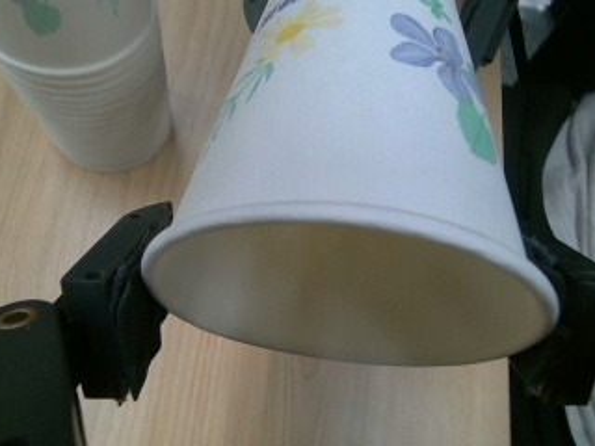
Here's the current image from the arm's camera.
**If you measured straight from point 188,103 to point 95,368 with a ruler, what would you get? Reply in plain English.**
21.7 centimeters or so.

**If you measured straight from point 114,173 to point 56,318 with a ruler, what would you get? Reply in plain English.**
19.0 centimeters or so.

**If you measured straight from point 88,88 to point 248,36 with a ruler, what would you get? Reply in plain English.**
15.2 centimeters or so.

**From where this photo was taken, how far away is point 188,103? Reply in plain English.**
It's roughly 25.9 centimeters from the lens.

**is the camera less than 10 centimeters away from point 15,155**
Nope

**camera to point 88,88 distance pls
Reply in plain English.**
Its depth is about 16.1 centimeters.

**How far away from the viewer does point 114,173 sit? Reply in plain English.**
It's roughly 23.6 centimeters from the lens.

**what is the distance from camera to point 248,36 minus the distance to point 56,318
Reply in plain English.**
Around 21.7 centimeters deeper.

